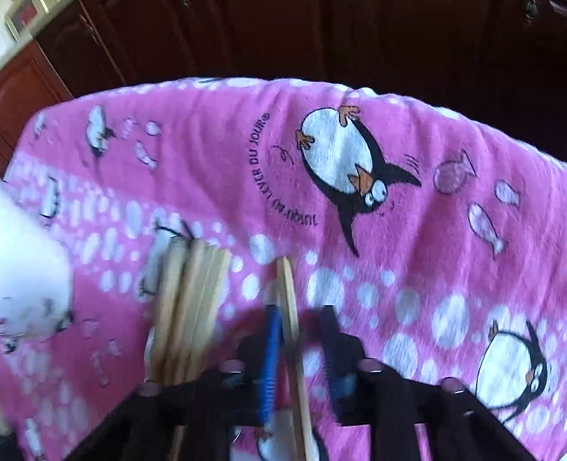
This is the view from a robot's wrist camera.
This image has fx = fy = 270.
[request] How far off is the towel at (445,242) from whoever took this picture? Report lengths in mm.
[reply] Around 98 millimetres
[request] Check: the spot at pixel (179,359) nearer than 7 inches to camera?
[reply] Yes
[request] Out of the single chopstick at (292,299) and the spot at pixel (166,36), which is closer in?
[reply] The single chopstick at (292,299)
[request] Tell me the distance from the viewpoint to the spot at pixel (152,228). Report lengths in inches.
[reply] Around 6.1 inches
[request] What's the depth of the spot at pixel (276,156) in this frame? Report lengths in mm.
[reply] Around 120 millimetres
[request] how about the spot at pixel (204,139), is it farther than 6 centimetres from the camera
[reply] Yes
